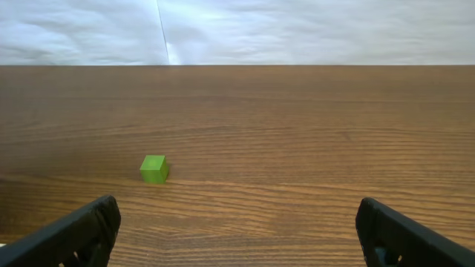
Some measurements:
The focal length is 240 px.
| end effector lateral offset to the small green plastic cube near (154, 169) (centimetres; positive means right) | -11.0 |
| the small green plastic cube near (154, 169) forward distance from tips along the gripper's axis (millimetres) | 181 |
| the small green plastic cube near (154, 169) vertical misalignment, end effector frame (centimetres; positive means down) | 11.3 |
